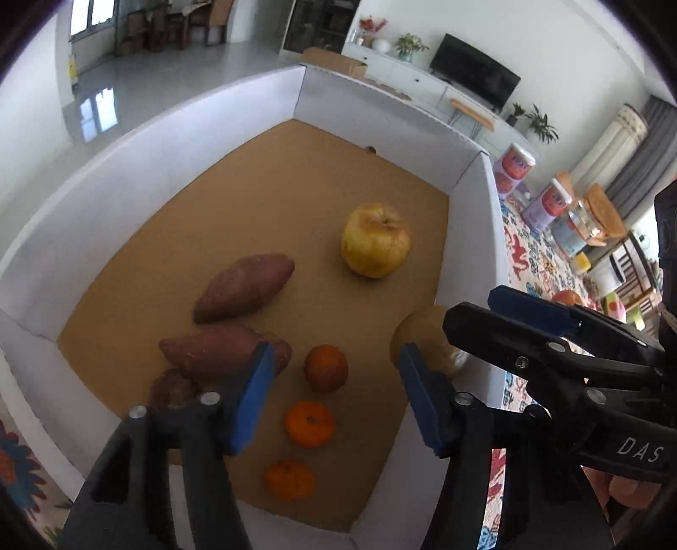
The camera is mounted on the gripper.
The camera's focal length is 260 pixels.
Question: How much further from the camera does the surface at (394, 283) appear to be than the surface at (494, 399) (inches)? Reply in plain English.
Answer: 5.5 inches behind.

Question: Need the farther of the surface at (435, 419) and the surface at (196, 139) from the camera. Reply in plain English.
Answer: I think the surface at (196, 139).

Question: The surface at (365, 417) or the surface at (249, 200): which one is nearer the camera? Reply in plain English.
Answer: The surface at (365, 417), by the look of it.

